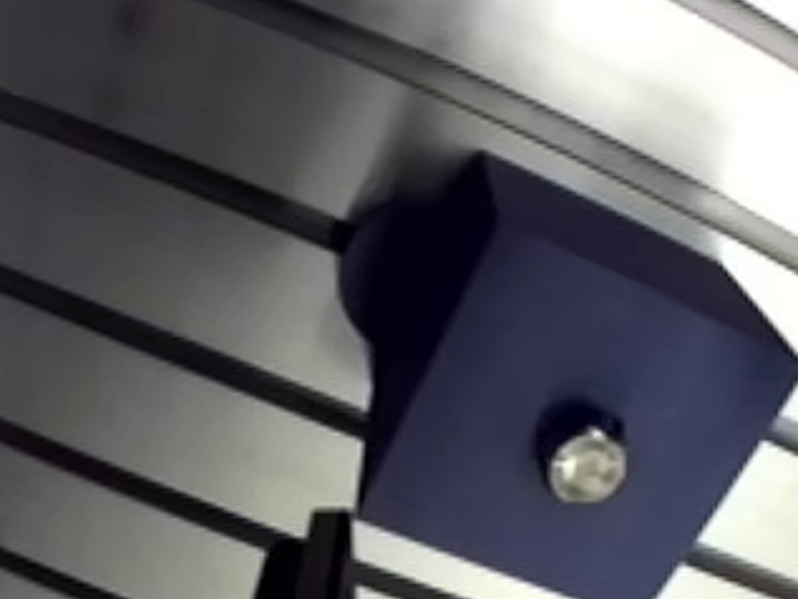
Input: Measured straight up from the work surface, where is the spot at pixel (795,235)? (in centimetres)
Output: Approximately 0.0 centimetres
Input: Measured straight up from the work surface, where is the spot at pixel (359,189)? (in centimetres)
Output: Approximately 0.0 centimetres
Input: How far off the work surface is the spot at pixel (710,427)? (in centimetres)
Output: Approximately 7.0 centimetres
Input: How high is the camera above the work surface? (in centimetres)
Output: Approximately 24.9 centimetres
